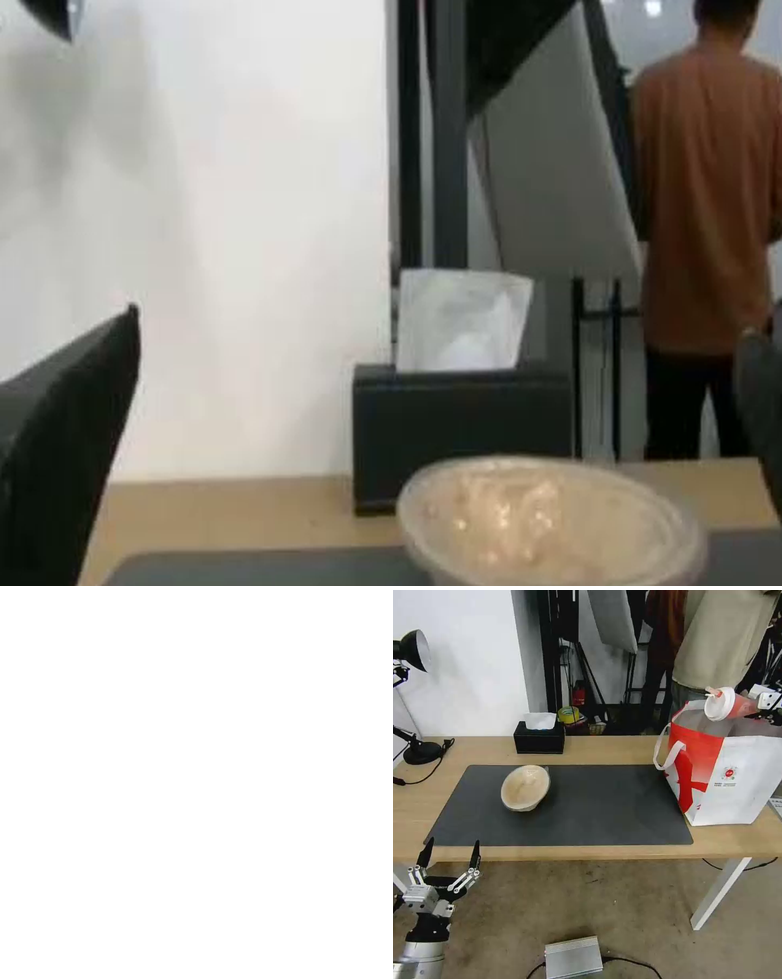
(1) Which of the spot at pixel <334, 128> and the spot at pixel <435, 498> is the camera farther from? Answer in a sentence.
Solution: The spot at pixel <334, 128> is the more distant one.
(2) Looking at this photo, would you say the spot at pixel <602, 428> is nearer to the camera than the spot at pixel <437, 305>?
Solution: nope
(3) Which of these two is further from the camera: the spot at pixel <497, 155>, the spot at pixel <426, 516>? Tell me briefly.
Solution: The spot at pixel <497, 155>, I'd say.
